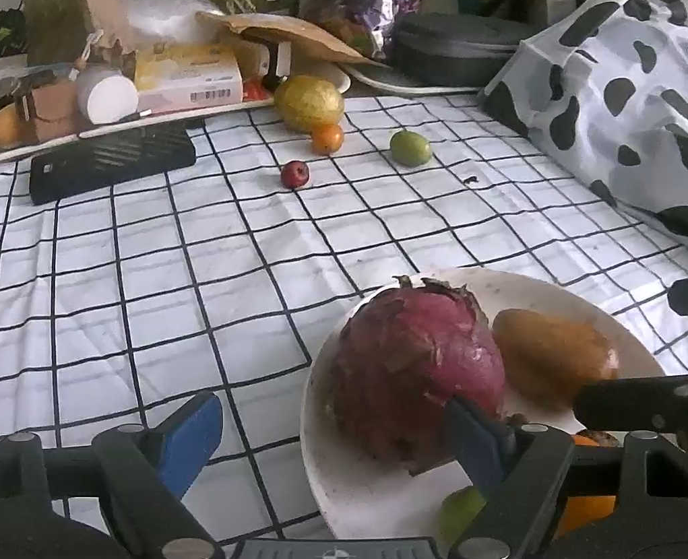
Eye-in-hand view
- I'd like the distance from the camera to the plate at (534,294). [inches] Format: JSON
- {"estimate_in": 11.1}
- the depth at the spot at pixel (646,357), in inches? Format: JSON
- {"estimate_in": 9.7}
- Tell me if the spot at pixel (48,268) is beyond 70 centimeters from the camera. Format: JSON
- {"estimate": false}
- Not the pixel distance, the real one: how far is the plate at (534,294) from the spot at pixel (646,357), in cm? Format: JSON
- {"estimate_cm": 7.8}
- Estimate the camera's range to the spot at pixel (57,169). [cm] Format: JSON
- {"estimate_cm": 36.8}
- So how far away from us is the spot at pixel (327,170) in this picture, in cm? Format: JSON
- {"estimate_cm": 41.5}
